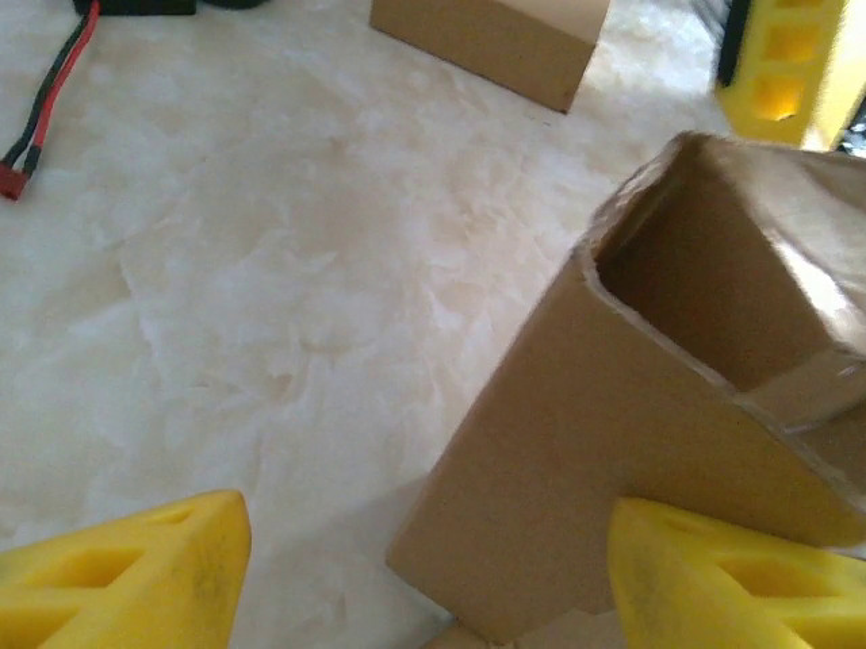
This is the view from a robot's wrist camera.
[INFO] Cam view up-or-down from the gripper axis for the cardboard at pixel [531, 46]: up
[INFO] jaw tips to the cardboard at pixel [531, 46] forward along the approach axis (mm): 331
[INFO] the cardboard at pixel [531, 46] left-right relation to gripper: right
